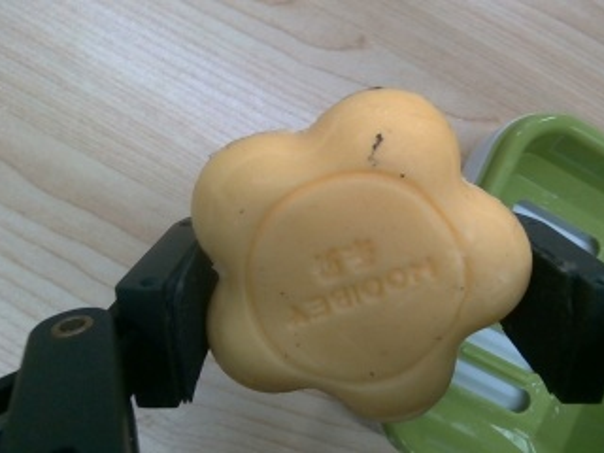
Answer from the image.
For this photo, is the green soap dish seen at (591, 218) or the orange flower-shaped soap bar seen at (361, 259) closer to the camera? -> The orange flower-shaped soap bar
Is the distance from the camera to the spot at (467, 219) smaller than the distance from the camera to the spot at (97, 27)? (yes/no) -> Yes
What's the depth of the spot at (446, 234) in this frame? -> 2.5 inches
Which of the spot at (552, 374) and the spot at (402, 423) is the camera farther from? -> The spot at (402, 423)
